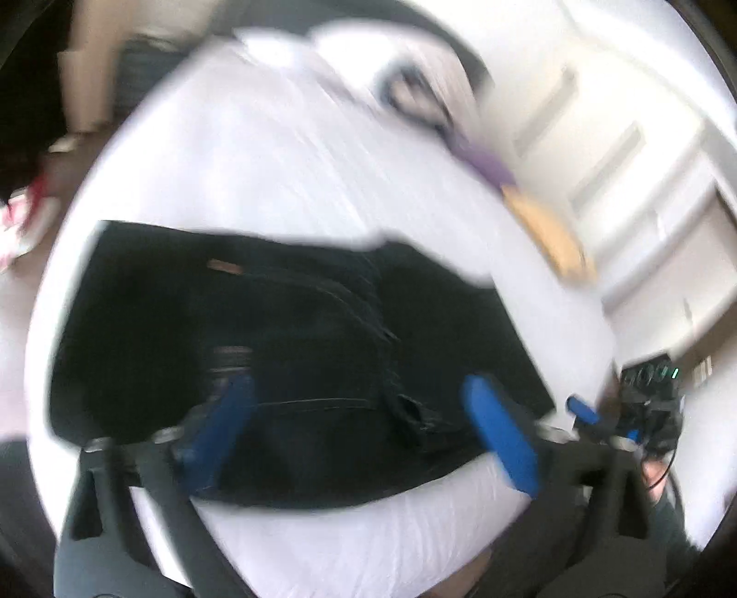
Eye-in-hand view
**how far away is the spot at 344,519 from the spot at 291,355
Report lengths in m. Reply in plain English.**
A straight line from the spot at 291,355 to the spot at 344,519 would be 0.145 m long.

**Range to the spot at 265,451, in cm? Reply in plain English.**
In this image, the depth of the spot at 265,451 is roughly 16.6 cm.

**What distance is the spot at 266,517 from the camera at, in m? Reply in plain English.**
The spot at 266,517 is at a depth of 0.153 m.

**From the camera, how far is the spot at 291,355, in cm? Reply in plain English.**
Measured from the camera, the spot at 291,355 is 22.0 cm away.

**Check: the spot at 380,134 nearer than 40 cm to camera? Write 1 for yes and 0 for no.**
0

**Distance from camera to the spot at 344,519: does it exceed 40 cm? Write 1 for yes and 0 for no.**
0

